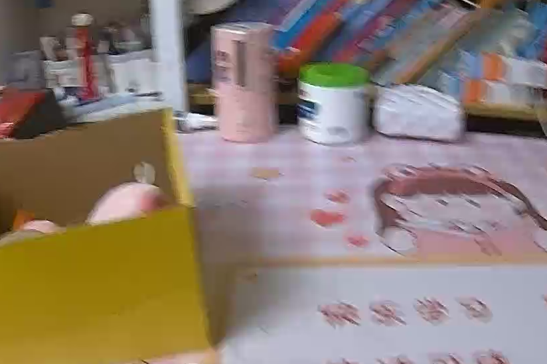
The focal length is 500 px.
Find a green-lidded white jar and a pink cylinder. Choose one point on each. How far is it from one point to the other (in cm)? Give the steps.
Green-lidded white jar: at (333, 91), depth ≈ 63.8 cm
Pink cylinder: at (245, 81), depth ≈ 64.0 cm
Gap in the image plane ≈ 12.0 cm
Depth gap = 64.0 − 63.8 = 0.2 cm
Distance = √(gap in the image plane² + depth gap²) = √(12.0² + 0.2²) = 12.0 cm
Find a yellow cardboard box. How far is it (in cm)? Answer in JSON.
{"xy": [83, 297], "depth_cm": 29.5}
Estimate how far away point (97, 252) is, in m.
0.282
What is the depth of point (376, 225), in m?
0.507
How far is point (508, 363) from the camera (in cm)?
34.7
